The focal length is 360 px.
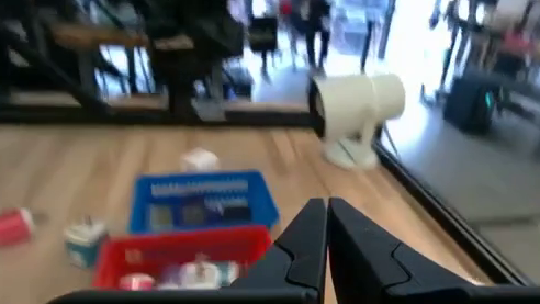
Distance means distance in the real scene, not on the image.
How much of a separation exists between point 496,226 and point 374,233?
223.5 centimetres

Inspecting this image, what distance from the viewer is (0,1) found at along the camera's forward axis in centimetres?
162.4

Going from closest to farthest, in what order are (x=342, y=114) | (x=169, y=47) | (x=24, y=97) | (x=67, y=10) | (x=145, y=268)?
(x=145, y=268), (x=169, y=47), (x=342, y=114), (x=24, y=97), (x=67, y=10)

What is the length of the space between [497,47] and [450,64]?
0.55 metres

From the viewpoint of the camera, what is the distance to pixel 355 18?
12.770 feet

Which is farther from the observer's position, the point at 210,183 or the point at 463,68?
the point at 463,68

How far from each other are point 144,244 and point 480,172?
2.69 meters

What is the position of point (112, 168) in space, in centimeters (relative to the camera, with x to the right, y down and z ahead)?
(-24.1, 2.5, 56.8)

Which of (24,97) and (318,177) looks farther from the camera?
(24,97)

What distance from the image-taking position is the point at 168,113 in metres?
0.73

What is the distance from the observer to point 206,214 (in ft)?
1.45

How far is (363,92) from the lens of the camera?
22.68 inches

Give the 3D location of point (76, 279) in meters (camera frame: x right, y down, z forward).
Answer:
(-0.192, 0.127, 0.368)

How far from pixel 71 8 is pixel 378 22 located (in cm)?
312.5

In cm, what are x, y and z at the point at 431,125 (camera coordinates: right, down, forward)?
(154.1, -25.1, 327.7)

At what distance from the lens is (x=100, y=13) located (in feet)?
5.74

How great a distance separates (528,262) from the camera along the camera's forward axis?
1632 millimetres

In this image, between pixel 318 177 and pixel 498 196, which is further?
pixel 498 196

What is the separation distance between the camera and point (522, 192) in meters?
2.25

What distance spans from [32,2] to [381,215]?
76.07 inches

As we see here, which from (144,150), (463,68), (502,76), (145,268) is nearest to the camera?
(145,268)

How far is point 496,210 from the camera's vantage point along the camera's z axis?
6.681 feet

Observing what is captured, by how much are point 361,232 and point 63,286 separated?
1.226 ft
